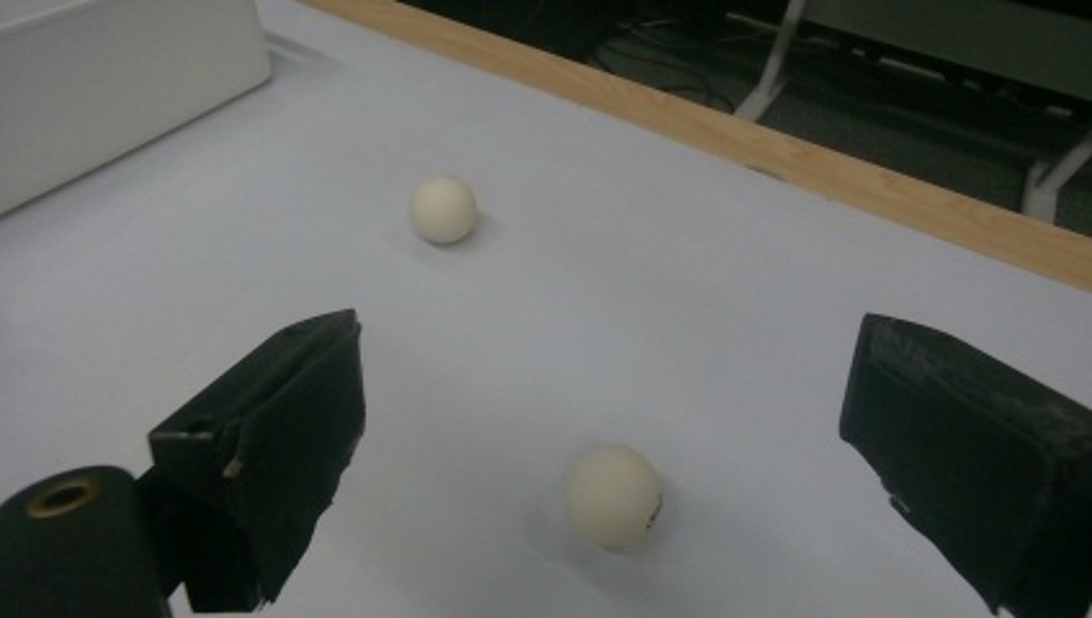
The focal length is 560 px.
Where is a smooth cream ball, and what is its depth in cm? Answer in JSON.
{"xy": [611, 490], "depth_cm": 21.3}
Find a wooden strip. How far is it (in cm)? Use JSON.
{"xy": [1041, 248], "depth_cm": 40.1}
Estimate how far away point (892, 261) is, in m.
0.357
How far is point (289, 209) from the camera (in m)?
0.356
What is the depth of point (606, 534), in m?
0.214
